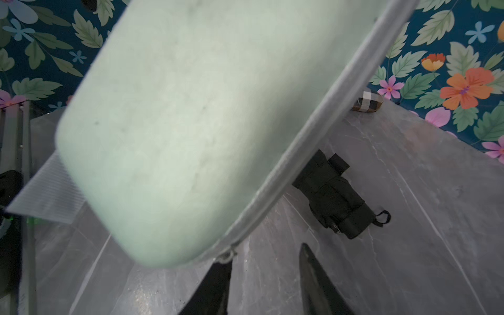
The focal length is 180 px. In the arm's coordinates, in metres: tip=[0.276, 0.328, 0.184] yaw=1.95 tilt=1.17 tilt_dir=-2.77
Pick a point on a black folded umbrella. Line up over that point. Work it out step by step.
Black folded umbrella: at (332, 196)
Where the gripper would land: (257, 288)
Error right in the image ≈ 0.105 m
Error up in the image ≈ 0.097 m
Image right, in the arm's axes = (cos(yaw), sin(yaw)) = (cos(1.95), sin(1.95)) = (-0.370, 0.929)
Image up, in the arm's axes = (-sin(yaw), cos(yaw)) = (-0.929, -0.370)
Move = error right × image right + error up × image up = 0.105 × (-0.370, 0.929) + 0.097 × (-0.929, -0.370) = (-0.129, 0.062) m
Goal = tip + move = (0.276, 0.328) + (-0.129, 0.062) = (0.147, 0.390) m
Length of the move = √((-0.129)² + 0.062²) = 0.143 m
Lined up before moving (within 0.02 m)? 0.143 ≥ 0.02, so no
